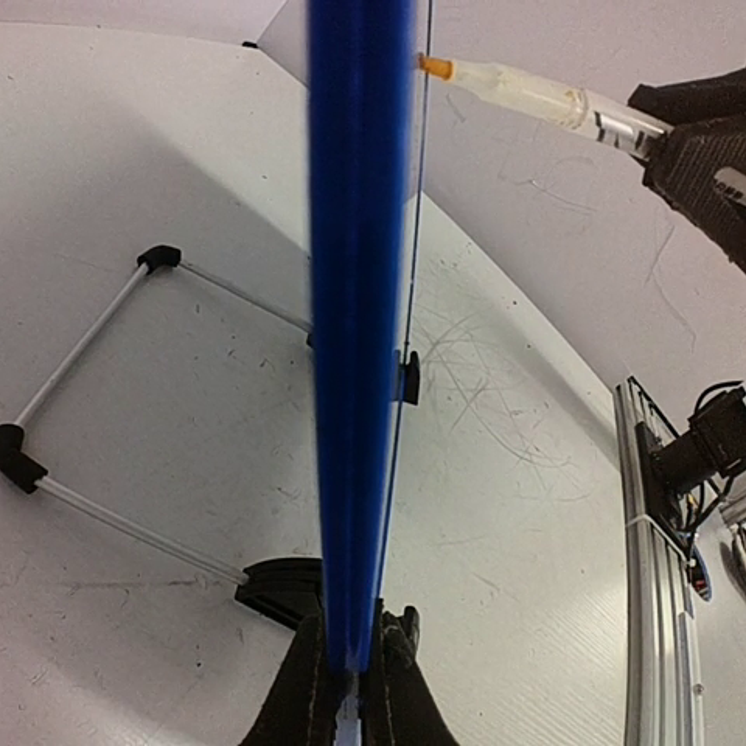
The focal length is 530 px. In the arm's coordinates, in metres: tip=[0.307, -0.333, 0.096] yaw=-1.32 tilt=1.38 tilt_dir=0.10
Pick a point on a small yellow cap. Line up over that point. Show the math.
Small yellow cap: at (445, 69)
Going straight down, the gripper lands at: (178, 705)
Offset right in the picture ≈ -0.038 m (measured in the arm's xy plane; from this camera angle, the point appears right of the landing spot)
Offset up in the picture ≈ 0.061 m
Picture right, in the arm's axes = (cos(yaw), sin(yaw)) = (cos(-1.32), sin(-1.32)) = (0.248, -0.969)
Picture up, in the arm's axes = (-sin(yaw), cos(yaw)) = (0.969, 0.248)
Move = offset right · picture right + offset up · picture up = -0.038 · (0.248, -0.969) + 0.061 · (0.969, 0.248) = (0.050, 0.052) m
Goal = tip + move = (0.307, -0.333) + (0.050, 0.052) = (0.357, -0.281) m
Length of the move = √(0.050² + 0.052²) = 0.072 m
Lined up to begin with (within 0.02 m)? 0.072 ≥ 0.02, so no
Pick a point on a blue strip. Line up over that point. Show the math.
Blue strip: at (361, 66)
Going straight down, the gripper lands at: (178, 705)
Offset right in the picture ≈ -0.056 m (measured in the arm's xy plane; from this camera angle, the point appears right of the landing spot)
Offset up in the picture ≈ -0.004 m
Picture right, in the arm's axes = (cos(yaw), sin(yaw)) = (cos(-1.32), sin(-1.32)) = (0.248, -0.969)
Picture up, in the arm's axes = (-sin(yaw), cos(yaw)) = (0.969, 0.248)
Move = offset right · picture right + offset up · picture up = -0.056 · (0.248, -0.969) + (-0.004) · (0.969, 0.248) = (-0.018, 0.053) m
Goal = tip + move = (0.307, -0.333) + (-0.018, 0.053) = (0.289, -0.280) m
Length of the move = √((-0.018)² + 0.053²) = 0.056 m
Lined up to begin with (within 0.02 m)? 0.056 ≥ 0.02, so no
